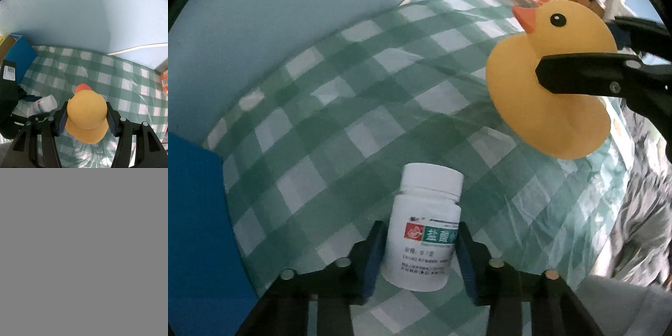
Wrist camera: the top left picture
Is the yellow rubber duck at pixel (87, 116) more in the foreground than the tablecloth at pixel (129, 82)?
Yes

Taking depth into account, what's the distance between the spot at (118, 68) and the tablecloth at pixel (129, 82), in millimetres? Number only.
51

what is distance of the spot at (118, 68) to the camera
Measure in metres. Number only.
0.209

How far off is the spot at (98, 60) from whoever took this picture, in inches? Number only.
8.6

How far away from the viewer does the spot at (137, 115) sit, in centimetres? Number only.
16.1

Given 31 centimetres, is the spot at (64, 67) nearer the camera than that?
Yes

